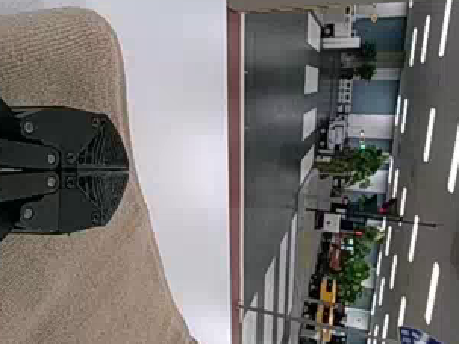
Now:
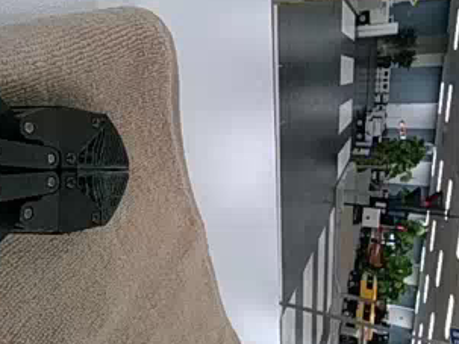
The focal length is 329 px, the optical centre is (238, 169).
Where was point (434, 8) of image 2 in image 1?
[392, 26]
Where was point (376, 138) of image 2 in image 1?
[338, 146]
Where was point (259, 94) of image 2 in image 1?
[213, 100]
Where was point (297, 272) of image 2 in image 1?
[259, 275]
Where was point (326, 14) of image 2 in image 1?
[292, 25]
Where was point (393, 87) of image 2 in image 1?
[354, 98]
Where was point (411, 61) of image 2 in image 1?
[371, 74]
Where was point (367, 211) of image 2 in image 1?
[328, 216]
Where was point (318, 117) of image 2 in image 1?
[283, 124]
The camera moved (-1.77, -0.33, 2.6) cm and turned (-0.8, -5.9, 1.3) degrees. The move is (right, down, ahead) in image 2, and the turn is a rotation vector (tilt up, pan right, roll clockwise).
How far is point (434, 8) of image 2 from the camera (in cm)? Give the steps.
Match in image 1: (392, 26)
Lens distortion: small
Without the rotation = (392, 26) rotated by (0.8, 5.9, -1.3) degrees = (433, 8)
Parallax in x = 433 - 434 = -1 px, too small to triangulate
Depth by eye ≈ 1143.9 cm
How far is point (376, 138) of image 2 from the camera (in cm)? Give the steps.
Match in image 1: (338, 146)
Lens distortion: small
Without the rotation = (338, 146) rotated by (0.8, 5.9, -1.3) degrees = (376, 138)
Parallax in x = 376 - 376 = 0 px, too small to triangulate
Depth by eye ≈ 898.3 cm
